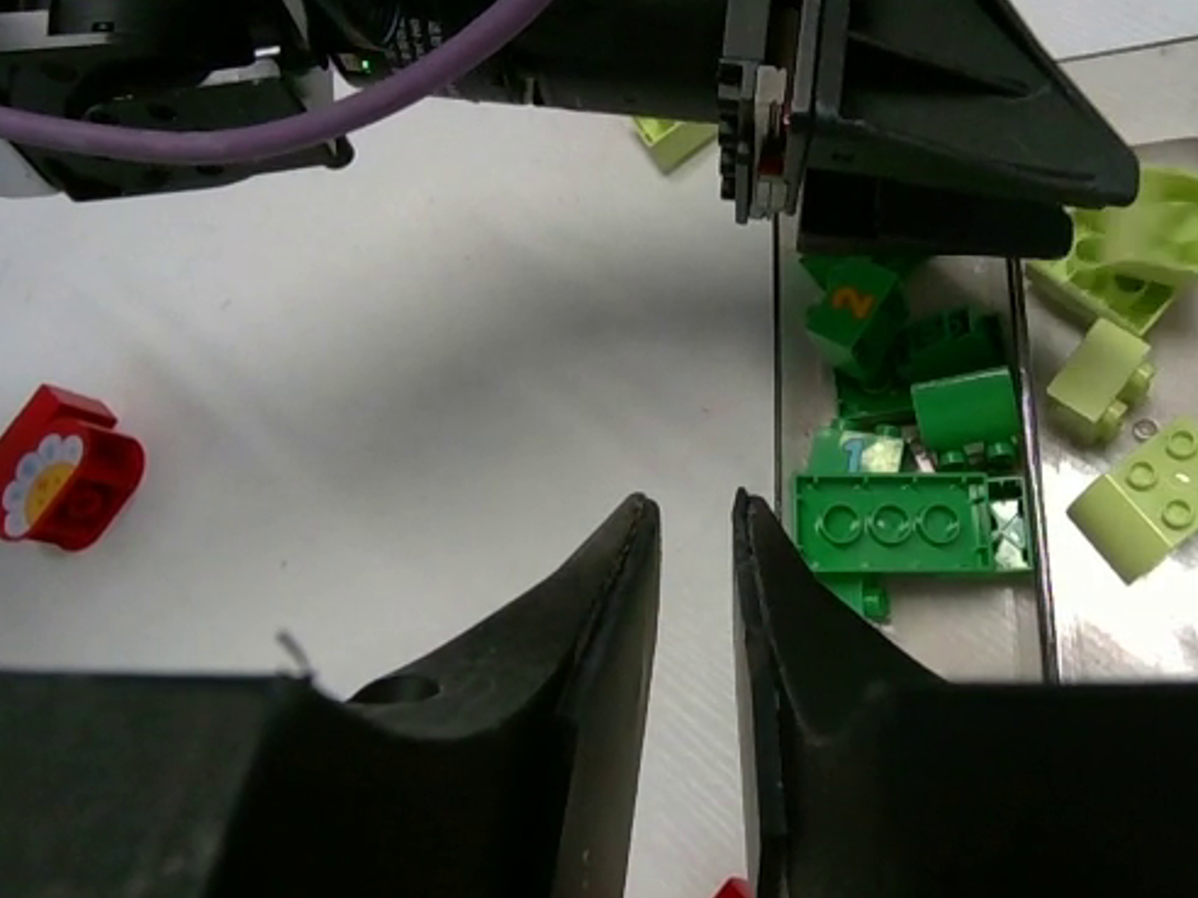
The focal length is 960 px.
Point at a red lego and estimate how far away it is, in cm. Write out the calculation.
Position in the image: (57, 475)
Edge pixels: (5, 434), (110, 517)
Span in pixels = √((110 - 5)² + (517 - 434)²) = 134 px
Physical span ≈ 6.3 cm
Distance = focal length × physical span / span in pixels = 960 × 6.3 / 134 = 45.1 cm
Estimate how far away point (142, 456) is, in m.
0.47
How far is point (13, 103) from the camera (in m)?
0.22
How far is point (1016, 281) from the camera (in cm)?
32.0
